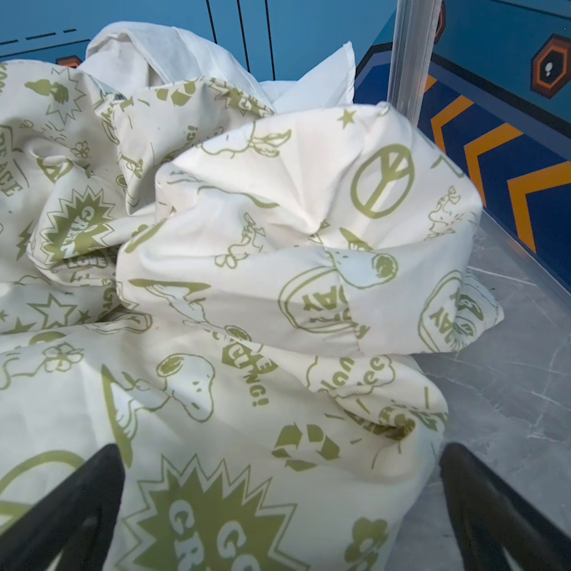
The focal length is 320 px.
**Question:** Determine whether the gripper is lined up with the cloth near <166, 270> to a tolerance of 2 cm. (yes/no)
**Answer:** No

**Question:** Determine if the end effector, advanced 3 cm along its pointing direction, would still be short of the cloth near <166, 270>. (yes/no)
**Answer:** Yes

